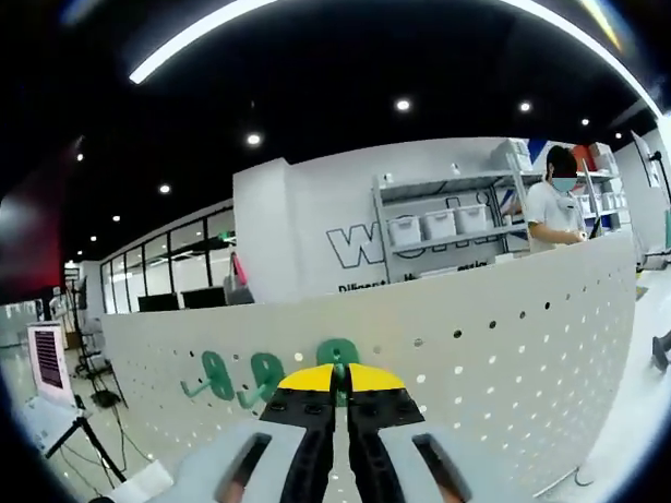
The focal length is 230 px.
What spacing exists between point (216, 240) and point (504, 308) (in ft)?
12.83

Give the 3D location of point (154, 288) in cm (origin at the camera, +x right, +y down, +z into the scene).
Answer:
(-378.9, 73.6, 368.5)

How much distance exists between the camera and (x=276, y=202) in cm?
251.7

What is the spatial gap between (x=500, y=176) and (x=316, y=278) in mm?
2341

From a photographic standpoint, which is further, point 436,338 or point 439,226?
point 439,226

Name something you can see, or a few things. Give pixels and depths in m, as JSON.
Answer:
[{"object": "green hook", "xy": [336, 354], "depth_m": 0.135}, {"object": "white pegboard", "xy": [514, 349], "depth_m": 0.113}]

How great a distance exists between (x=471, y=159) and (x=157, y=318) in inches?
124.14

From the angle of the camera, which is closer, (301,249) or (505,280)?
(505,280)

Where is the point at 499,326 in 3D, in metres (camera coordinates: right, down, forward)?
(0.106, 0.048, 0.117)

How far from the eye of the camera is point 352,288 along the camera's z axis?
2545 millimetres

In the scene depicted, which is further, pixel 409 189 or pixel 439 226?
pixel 409 189

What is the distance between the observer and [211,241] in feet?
11.34

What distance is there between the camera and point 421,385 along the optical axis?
12.4cm

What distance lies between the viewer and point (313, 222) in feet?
8.77

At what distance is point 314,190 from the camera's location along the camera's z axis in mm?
2698

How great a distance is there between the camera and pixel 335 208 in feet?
8.65

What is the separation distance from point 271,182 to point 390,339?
2.69 meters

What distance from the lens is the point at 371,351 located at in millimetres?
131
